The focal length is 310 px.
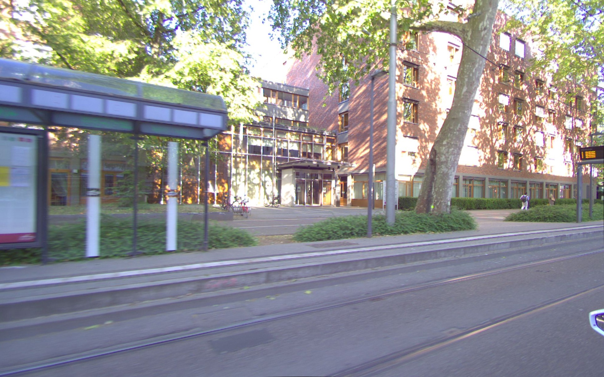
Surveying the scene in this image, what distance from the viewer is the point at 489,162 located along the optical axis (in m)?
33.0

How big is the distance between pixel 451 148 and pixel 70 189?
21.4 meters

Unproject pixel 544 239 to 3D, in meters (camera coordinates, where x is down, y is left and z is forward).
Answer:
(1.41, -7.26, 9.36)

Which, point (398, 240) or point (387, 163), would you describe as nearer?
point (398, 240)

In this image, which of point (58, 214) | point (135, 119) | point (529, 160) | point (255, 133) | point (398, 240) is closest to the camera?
point (135, 119)

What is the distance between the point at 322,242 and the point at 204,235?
282cm

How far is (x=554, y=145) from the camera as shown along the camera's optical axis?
135 ft

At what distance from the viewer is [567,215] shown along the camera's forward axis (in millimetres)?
15939

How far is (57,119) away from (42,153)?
59cm

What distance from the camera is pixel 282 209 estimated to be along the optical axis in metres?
20.8

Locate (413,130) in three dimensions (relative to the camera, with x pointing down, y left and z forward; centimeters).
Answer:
(-504, -952, 2696)

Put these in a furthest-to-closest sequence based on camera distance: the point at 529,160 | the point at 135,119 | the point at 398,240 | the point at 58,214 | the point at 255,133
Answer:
the point at 529,160, the point at 255,133, the point at 58,214, the point at 398,240, the point at 135,119

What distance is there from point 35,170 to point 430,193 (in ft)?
35.1

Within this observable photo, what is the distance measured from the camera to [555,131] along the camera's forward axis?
135 ft

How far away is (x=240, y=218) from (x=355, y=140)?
1741 centimetres

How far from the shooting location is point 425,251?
6.56 meters

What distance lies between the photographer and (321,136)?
31.8 meters

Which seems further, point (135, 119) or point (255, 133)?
point (255, 133)

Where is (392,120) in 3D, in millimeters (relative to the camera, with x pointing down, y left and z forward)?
(-2161, -2816, 9914)

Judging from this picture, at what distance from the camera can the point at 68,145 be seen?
19.2m

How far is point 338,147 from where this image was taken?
105ft

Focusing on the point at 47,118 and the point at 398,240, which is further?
the point at 398,240

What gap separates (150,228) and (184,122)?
304 cm
